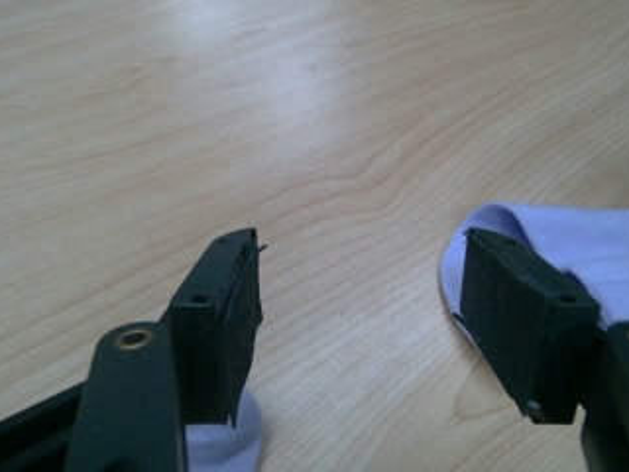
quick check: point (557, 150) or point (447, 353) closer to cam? Point (447, 353).
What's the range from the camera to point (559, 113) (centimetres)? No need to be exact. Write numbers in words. Twenty-seven centimetres.
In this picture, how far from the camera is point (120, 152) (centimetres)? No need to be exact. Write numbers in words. Twenty-four centimetres.
